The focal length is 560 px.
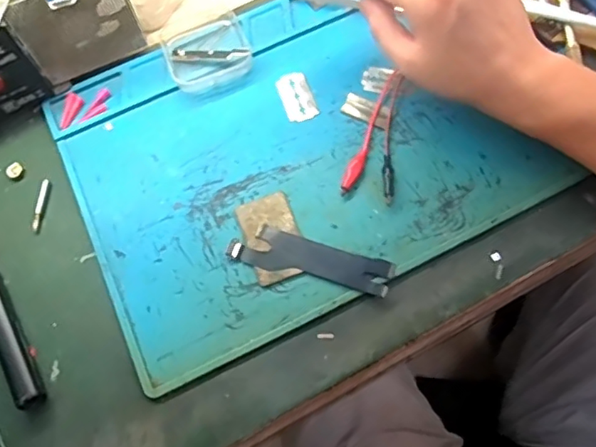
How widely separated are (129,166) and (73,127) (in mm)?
58

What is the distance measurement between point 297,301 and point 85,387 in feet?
0.474

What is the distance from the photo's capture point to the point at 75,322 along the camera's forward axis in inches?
14.85

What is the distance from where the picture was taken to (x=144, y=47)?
43.8 centimetres

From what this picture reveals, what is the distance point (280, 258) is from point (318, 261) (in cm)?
2.6

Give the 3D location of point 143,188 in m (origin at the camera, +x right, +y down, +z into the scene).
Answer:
(-0.111, -0.026, 0.404)

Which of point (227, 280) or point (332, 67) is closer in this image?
point (227, 280)

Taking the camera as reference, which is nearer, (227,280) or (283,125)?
(227,280)

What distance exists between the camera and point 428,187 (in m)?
0.386

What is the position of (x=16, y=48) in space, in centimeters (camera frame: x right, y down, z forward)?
(-19.3, -12.0, 38.1)

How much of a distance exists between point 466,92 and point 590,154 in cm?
8.6

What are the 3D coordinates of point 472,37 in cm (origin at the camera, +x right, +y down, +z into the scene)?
(10.5, -11.2, 32.9)

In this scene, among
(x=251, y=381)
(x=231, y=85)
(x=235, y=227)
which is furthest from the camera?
(x=231, y=85)

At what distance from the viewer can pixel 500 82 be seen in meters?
0.342

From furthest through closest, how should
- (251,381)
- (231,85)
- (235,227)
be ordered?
(231,85), (235,227), (251,381)

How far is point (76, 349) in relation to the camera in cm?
37.0

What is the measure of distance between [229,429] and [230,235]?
4.84 inches

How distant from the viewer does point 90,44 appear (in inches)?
16.65

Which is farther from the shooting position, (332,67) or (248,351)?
(332,67)

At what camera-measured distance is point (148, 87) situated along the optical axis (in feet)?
1.413

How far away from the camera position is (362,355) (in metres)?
0.350

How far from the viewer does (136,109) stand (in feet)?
1.403

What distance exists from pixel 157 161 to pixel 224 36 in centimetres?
11.6
